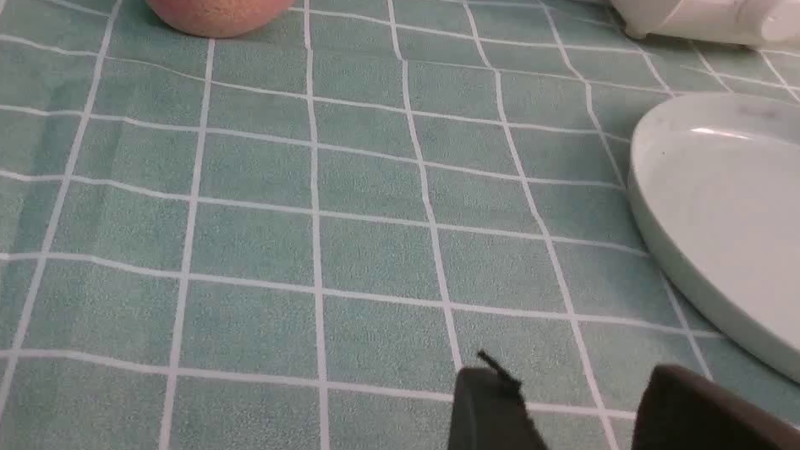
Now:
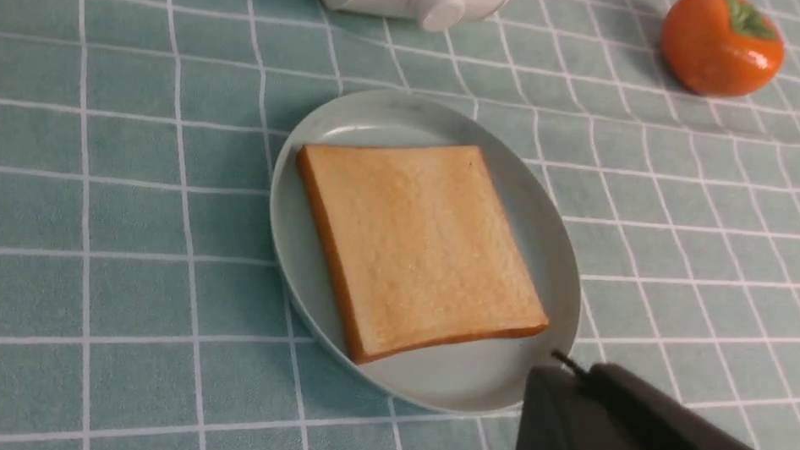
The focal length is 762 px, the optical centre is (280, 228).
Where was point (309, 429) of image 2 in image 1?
hidden
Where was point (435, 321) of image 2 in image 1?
out of view
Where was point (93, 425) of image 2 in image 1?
hidden
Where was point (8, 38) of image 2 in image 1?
[332, 53]
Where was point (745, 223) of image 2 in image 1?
out of view
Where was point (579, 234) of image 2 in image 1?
out of view
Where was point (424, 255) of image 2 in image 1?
out of view
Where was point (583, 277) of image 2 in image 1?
out of view
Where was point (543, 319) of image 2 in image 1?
out of view
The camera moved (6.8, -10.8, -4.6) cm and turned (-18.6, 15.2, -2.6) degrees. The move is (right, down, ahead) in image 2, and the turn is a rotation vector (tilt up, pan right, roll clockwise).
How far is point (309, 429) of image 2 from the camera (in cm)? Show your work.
Match in image 1: hidden, so can't triangulate
Depth by eye ≈ 34.8 cm
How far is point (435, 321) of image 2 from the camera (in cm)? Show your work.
Match in image 1: out of view, so can't triangulate
Depth by eye ≈ 35.9 cm
